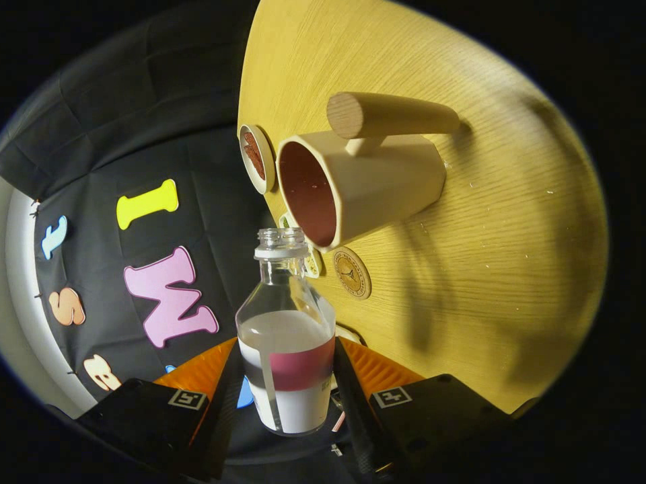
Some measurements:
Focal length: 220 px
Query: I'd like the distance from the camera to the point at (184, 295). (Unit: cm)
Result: Close to 59.7 cm.
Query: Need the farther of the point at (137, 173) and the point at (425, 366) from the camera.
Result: It would be the point at (137, 173).
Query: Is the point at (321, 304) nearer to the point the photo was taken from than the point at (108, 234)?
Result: Yes
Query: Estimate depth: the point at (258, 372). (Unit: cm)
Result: Around 10.0 cm.
